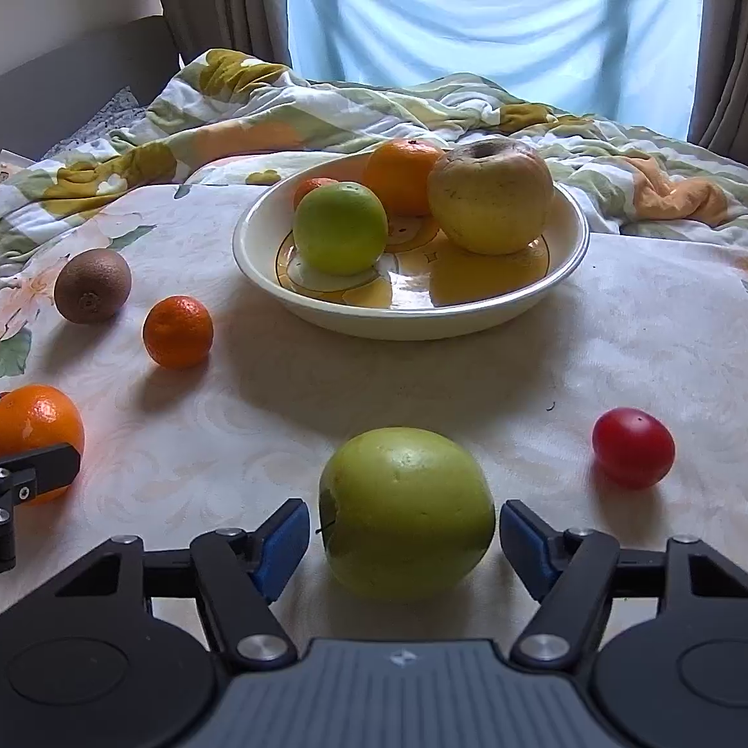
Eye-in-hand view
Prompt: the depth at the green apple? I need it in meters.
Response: Estimated at 0.110 meters.

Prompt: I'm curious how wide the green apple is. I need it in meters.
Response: The green apple: about 0.045 meters.

